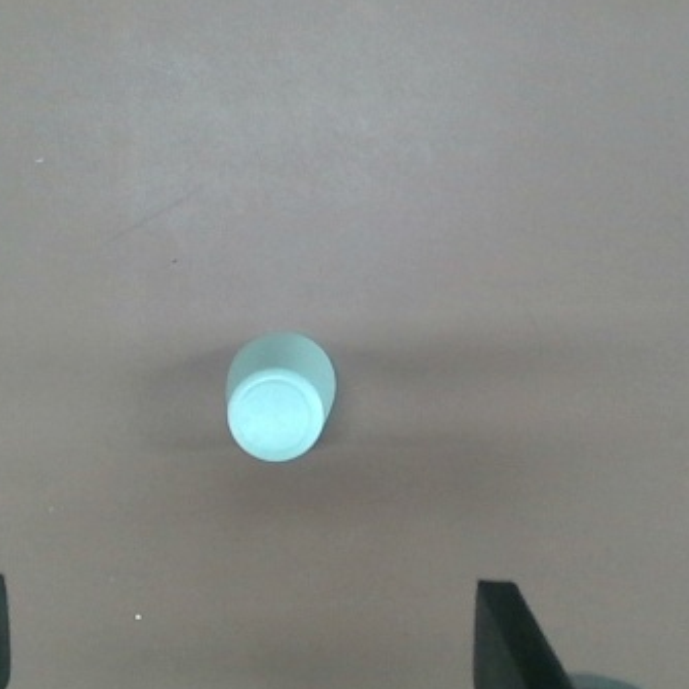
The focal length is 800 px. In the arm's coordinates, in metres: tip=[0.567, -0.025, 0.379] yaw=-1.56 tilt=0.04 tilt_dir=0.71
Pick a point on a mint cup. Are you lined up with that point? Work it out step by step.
Mint cup: pixel (281, 384)
Spot straight below the gripper: (291, 367)
Gap right in the picture ≈ -0.005 m
Gap up in the picture ≈ -0.008 m
Picture right, in the arm's axes = (cos(yaw), sin(yaw)) = (cos(-1.56), sin(-1.56)) = (0.011, -1.000)
Picture up, in the arm's axes = (-sin(yaw), cos(yaw)) = (1.000, 0.011)
Move = gap right × picture right + gap up × picture up = -0.005 × (0.011, -1.000) + (-0.008) × (1.000, 0.011) = (-0.008, 0.005) m
Target = tip + move = (0.567, -0.025) + (-0.008, 0.005) = (0.559, -0.020) m
Length of the move = √((-0.008)² + 0.005²) = 0.009 m
Lined up (within 0.02 m)? 0.009 < 0.02, so yes
